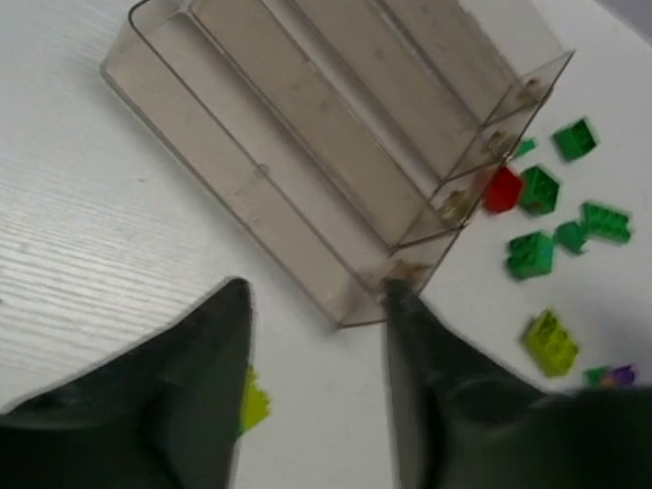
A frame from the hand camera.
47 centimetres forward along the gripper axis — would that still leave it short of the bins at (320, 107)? No.
